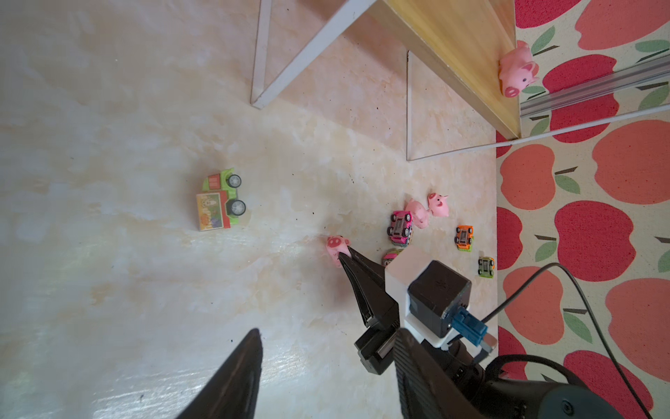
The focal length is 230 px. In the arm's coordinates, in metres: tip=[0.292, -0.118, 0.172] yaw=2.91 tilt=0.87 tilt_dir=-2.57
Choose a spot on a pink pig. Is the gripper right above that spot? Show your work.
Pink pig: pixel (520, 68)
Spot straight below the gripper: (222, 279)
Gap right in the image ≈ 0.236 m
Gap up in the image ≈ 0.199 m
Image right, in the arm's axes = (cos(yaw), sin(yaw)) = (cos(2.91), sin(2.91)) = (-0.973, 0.230)
Image up, in the arm's axes = (-sin(yaw), cos(yaw)) = (-0.230, -0.973)
Move = gap right × image right + gap up × image up = 0.236 × (-0.973, 0.230) + 0.199 × (-0.230, -0.973) = (-0.275, -0.139) m
New position = tip + move = (0.292, -0.118) + (-0.275, -0.139) = (0.017, -0.257) m
Length of the move = √((-0.275)² + (-0.139)²) = 0.308 m
Lined up (within 0.02 m)? 0.308 ≥ 0.02, so no
